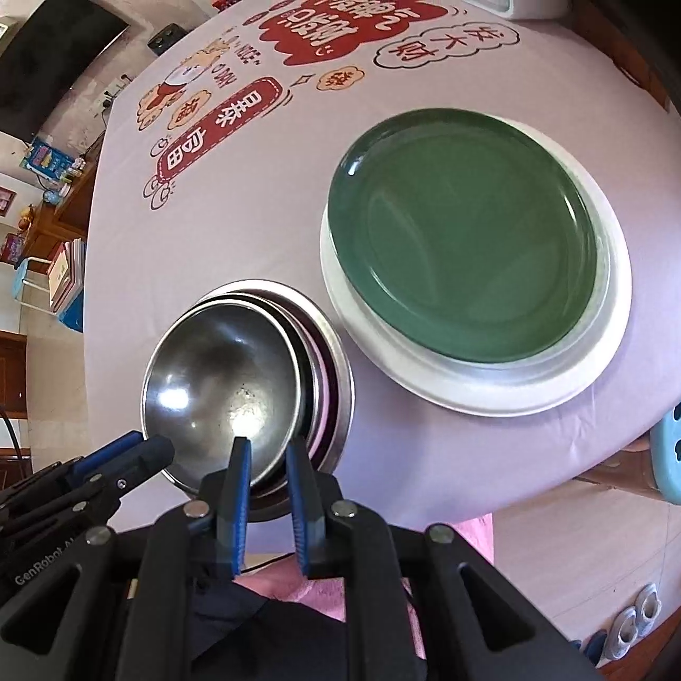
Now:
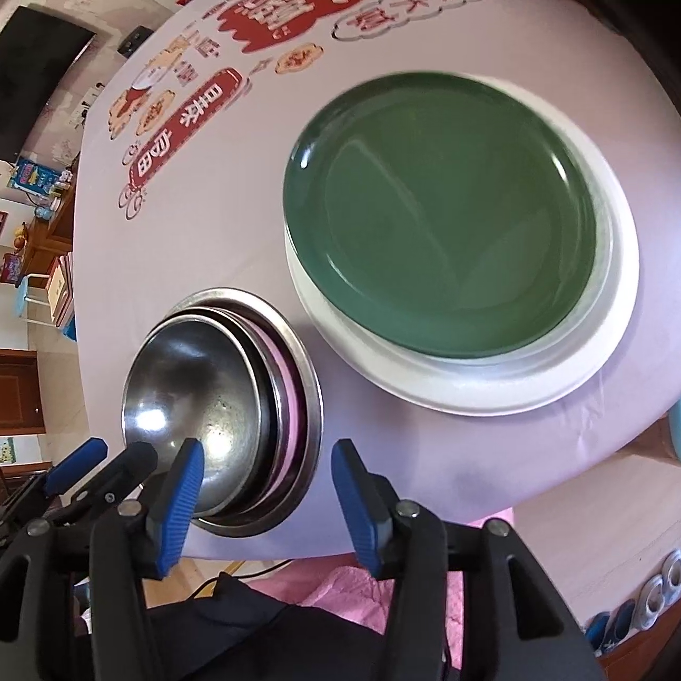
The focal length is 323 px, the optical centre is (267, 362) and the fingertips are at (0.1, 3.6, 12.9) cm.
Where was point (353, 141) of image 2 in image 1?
[397, 161]
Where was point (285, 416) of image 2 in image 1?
[320, 404]
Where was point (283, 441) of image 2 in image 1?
[315, 428]
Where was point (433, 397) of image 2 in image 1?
[447, 396]
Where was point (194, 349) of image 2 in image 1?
[231, 333]
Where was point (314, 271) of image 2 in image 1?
[351, 272]
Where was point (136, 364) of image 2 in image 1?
[166, 342]
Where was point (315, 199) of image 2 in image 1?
[358, 207]
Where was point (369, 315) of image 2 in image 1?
[398, 317]
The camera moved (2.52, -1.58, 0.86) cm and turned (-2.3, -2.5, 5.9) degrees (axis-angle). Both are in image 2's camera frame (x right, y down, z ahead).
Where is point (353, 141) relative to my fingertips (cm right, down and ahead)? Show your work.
Same point in image 1: (397, 161)
Lens distortion: too large to triangulate
Depth ≈ 15.1 cm
Right of the camera ≈ 5.0 cm
Down from the camera ≈ -12.9 cm
From the fingertips = (right, down, depth) - fingertips = (5.0, -12.9, 15.1) - (0.1, 3.6, 12.9) = (4.9, -16.5, 2.2) cm
Would closing now pinch that exact spot? no
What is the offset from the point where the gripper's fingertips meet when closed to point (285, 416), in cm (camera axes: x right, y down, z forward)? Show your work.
Same point in image 1: (320, 404)
Lens distortion: small
With the camera's turn undone = (320, 404) rotated by (2.3, 2.5, -5.9) degrees = (338, 385)
Parallax in x = 338 - 285 = 53 px
Pixels from centre = 338 - 267 = 71 px
Depth = (focal length · move right - pixels from centre · move ahead) / parallax = (323 · 2.52 - 71 · 0.86) / 53 = (813.96 - 61.06) / 53 = 752.9 / 53 = 14.2 cm
Right of the camera = (x - centre x) · depth / focal length = (285 - 267) · 14.2 / 323 = 0.8 cm
Down from the camera = (y - centre y) · depth / focal length = (416 - 362) · 14.2 / 323 = 2.4 cm
From the fingertips = (right, down, depth) - fingertips = (0.8, 2.4, 14.2) - (0.1, 3.6, 12.9) = (0.7, -1.2, 1.3) cm
Would closing now pinch that exact spot? no
